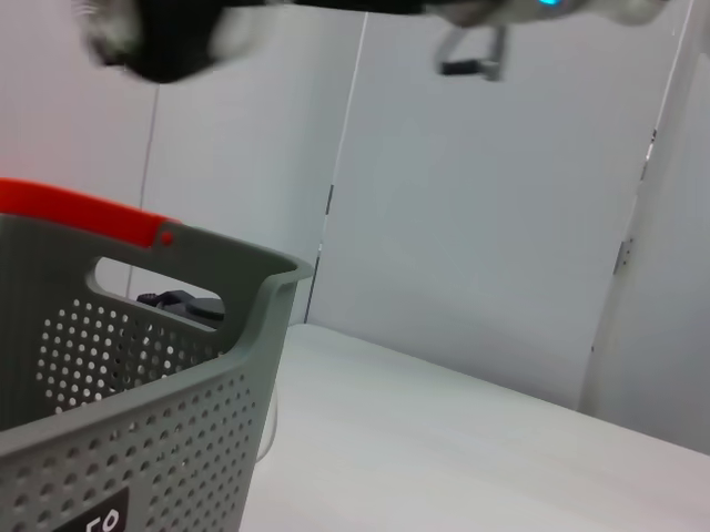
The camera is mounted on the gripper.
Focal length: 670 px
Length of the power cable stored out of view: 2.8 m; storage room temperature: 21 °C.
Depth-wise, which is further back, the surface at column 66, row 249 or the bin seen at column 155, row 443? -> Farther: the surface at column 66, row 249
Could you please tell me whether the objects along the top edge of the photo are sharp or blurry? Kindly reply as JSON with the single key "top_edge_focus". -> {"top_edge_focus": "blurry"}
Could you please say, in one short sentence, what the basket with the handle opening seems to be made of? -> It seems to be made of plastic.
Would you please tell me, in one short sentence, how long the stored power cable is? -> The stored power cable is 2.8 m long.
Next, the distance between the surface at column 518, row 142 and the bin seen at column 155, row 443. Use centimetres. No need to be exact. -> Somewhere around 70 cm.
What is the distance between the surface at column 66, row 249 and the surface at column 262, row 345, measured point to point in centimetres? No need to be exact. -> ~21 cm
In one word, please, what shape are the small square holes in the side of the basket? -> Round
